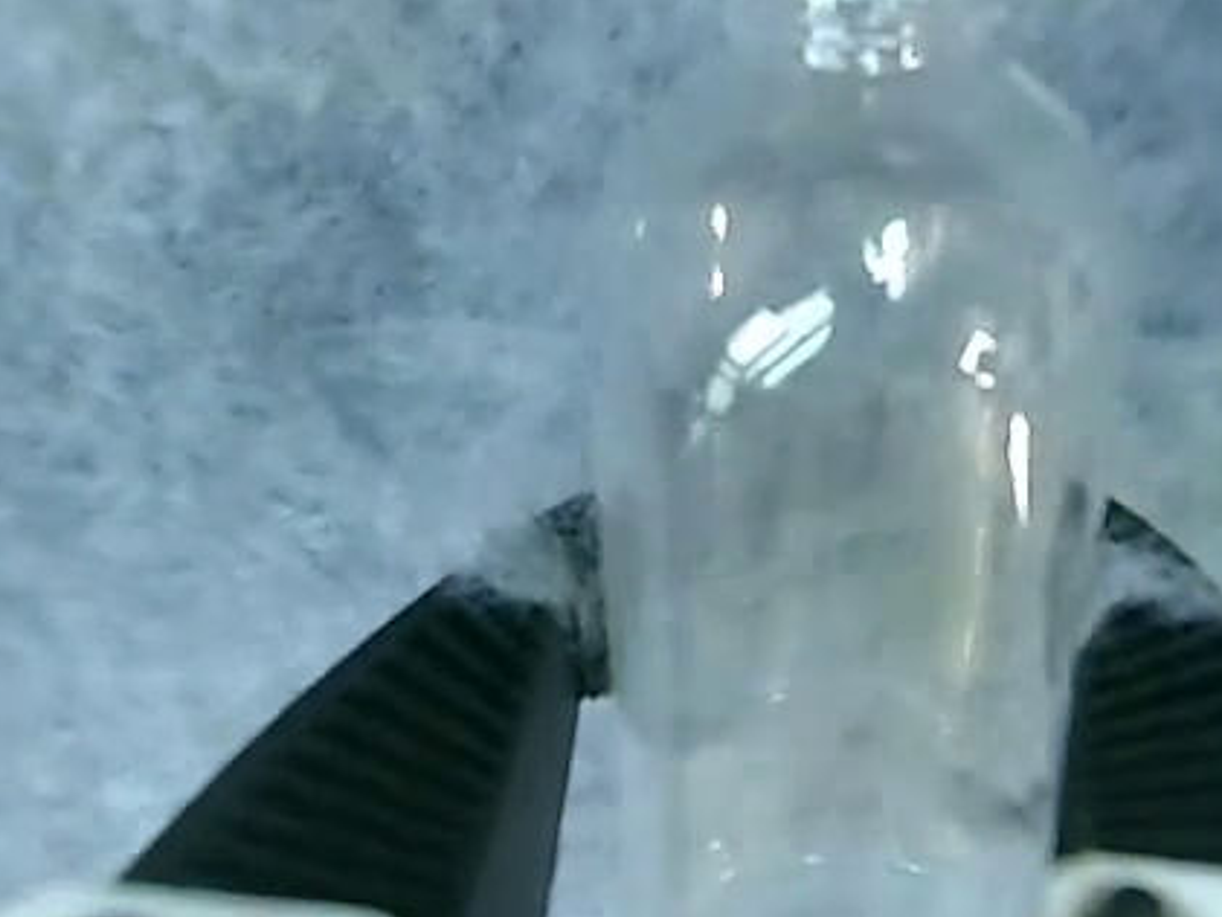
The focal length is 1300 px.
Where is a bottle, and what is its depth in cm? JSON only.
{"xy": [860, 233], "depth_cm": 11.3}
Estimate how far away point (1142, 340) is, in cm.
12.7
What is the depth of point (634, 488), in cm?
12.6
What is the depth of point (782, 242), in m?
0.113
